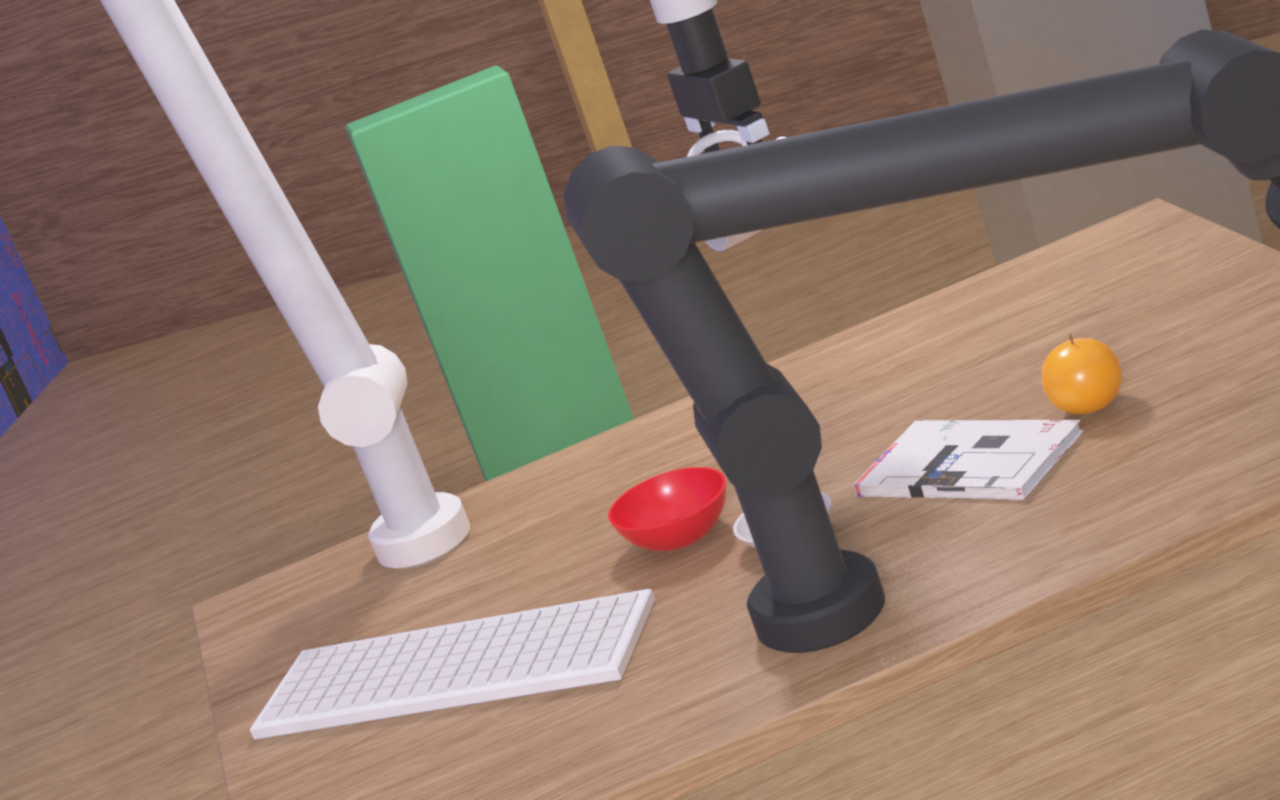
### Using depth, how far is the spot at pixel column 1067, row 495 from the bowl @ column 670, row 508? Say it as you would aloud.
Forty centimetres

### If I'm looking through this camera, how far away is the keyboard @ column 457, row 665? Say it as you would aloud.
One hundred ninety-seven centimetres

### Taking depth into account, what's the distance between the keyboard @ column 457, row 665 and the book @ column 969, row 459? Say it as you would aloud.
Forty-nine centimetres

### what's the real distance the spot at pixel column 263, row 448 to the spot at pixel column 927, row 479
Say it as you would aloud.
Two hundred seventy-one centimetres

